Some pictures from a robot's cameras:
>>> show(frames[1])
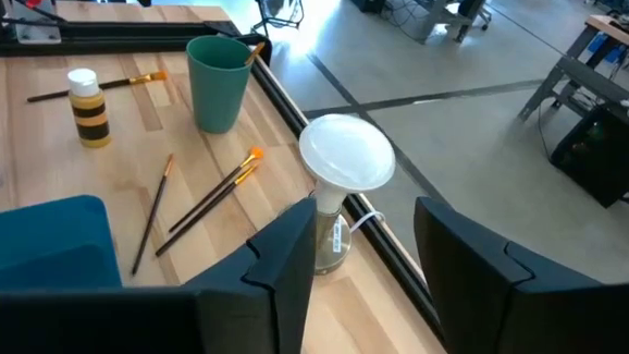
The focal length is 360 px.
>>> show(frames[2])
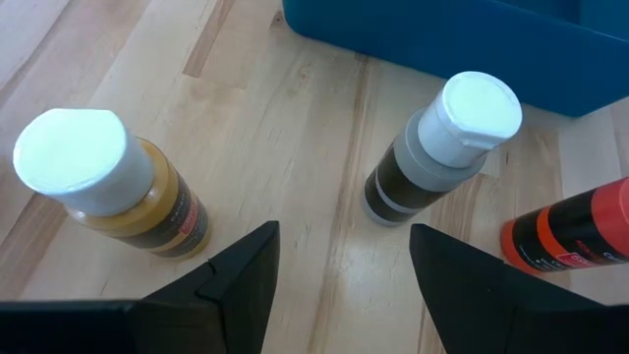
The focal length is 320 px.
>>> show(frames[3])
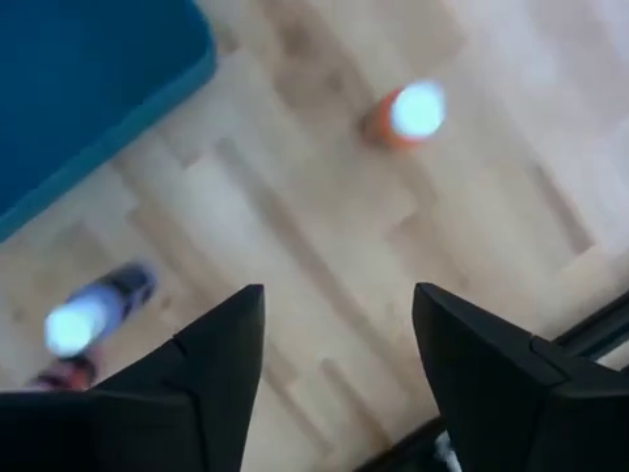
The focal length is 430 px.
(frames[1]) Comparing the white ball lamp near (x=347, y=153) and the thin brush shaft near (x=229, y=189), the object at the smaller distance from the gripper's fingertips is the white ball lamp.
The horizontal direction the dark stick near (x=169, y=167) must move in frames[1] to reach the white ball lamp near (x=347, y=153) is right.
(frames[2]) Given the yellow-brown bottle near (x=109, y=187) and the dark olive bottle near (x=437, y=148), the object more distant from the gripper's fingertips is the yellow-brown bottle.
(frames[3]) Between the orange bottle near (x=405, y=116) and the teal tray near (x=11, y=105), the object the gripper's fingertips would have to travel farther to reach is the teal tray.
